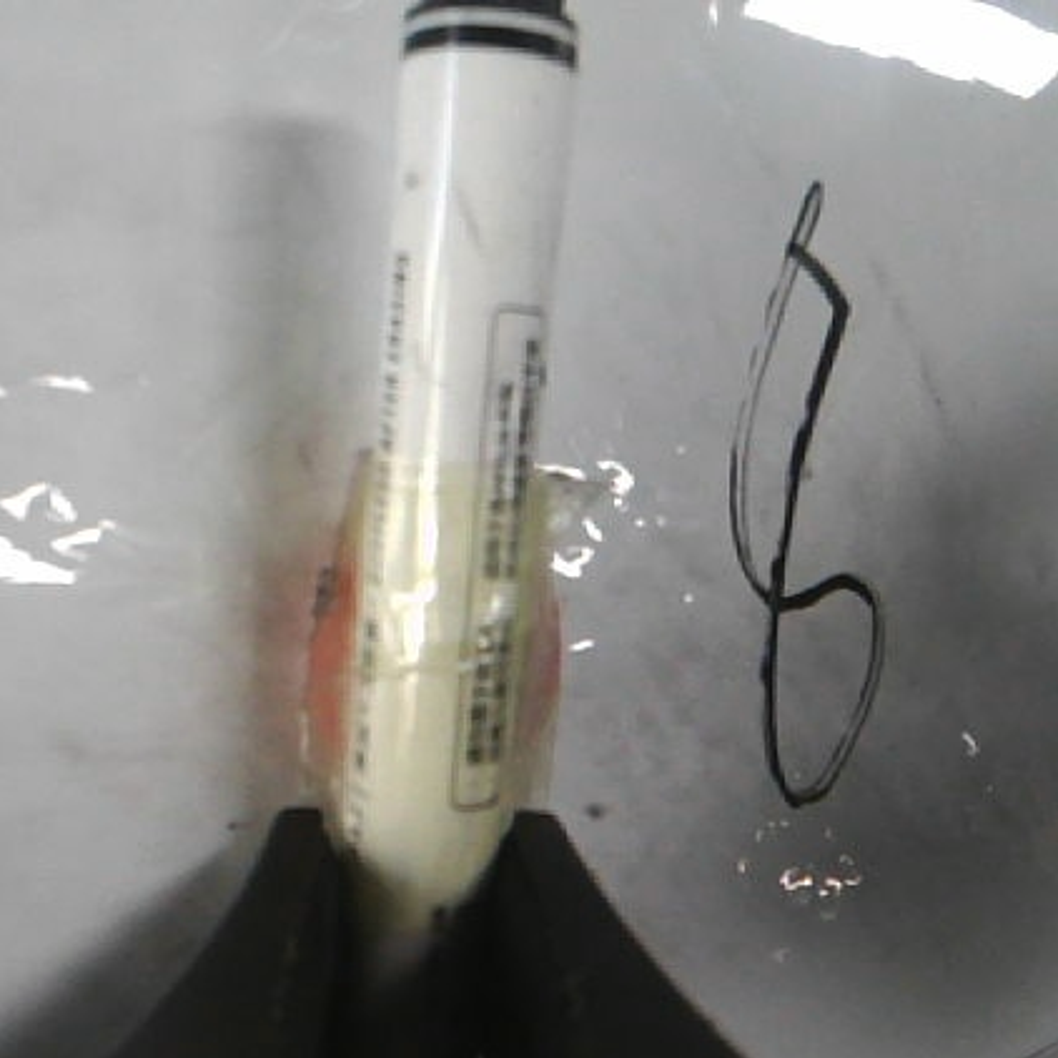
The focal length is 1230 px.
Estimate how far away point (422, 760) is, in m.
0.099
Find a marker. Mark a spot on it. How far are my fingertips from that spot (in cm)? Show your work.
Where the fingertips would meet: pixel (415, 903), depth ≈ 11.6 cm
Marker: pixel (437, 770), depth ≈ 9.9 cm
Forward = object depth - fingertip depth = 9.9 - 11.6 = -1.7 cm
Right of the fingertips ≈ 0.2 cm
Down from the fingertips ≈ -1.5 cm
Distance = √(forward² + right² + down²) = √((-1.7)² + 0.2² + (-1.5)²) = 2.3 cm
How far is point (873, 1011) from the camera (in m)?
0.200
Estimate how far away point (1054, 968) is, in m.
0.238
